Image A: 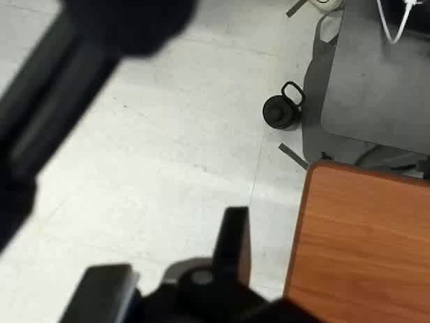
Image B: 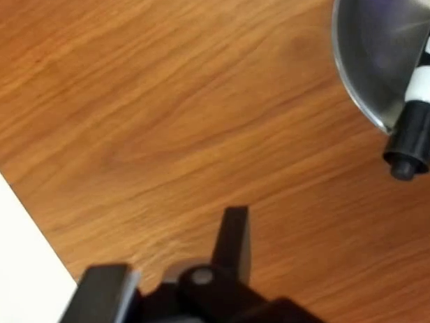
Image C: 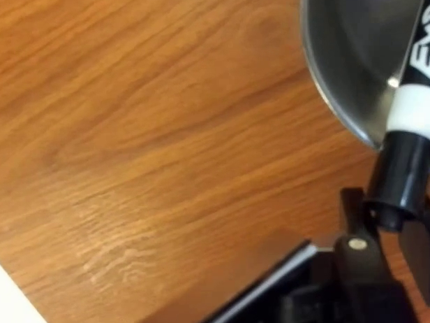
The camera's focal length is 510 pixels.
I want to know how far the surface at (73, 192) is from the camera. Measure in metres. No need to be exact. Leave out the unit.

0.3

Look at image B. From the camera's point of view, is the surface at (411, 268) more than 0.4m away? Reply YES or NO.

NO

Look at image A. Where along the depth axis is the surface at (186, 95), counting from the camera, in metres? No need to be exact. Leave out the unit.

1.5

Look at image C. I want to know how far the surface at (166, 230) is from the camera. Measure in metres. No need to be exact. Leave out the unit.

0.3

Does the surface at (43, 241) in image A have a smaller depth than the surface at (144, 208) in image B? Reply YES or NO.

NO

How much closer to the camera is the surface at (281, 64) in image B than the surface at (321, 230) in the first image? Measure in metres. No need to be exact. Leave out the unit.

0.3

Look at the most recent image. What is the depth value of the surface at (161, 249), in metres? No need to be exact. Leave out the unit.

0.3

